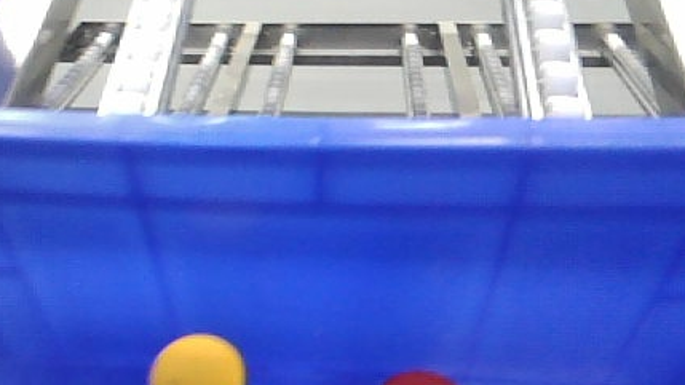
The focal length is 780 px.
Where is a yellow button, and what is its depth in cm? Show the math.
Location: (198, 376)
Edge pixels: (149, 380), (245, 380)
Apparent span = 245 - 149 = 96 px
True span ≈ 3.7 cm
Depth = focal length * true span / apparent span = 780 * 3.7 / 96 = 30.1 cm
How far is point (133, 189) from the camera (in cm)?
28.7
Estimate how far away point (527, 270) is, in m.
0.301
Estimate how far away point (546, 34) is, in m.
0.557
